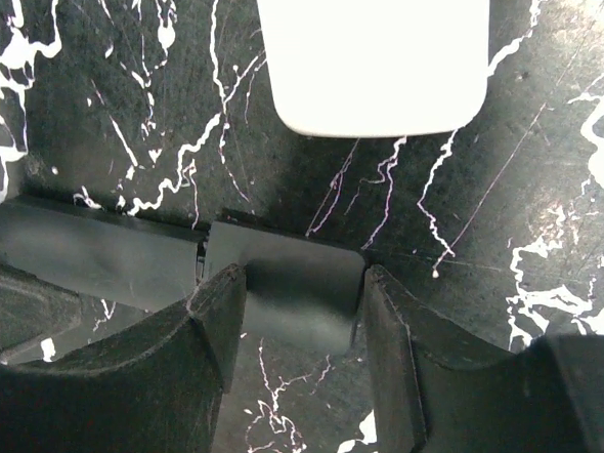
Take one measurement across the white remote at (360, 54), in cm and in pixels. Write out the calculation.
True size ≈ 5.3 cm
Edges: (266, 54), (487, 54)
Size in the image = 487 - 266 = 221 px
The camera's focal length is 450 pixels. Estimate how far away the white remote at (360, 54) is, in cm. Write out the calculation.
Distance = focal length * true size / size in the image = 450 * 5.3 / 221 = 10.8 cm
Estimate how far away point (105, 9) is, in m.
0.138
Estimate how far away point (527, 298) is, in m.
0.139
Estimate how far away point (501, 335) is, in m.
0.149
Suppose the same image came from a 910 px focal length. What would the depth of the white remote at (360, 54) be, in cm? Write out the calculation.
Distance = focal length * true size / size in the image = 910 * 5.3 / 221 = 21.8 cm
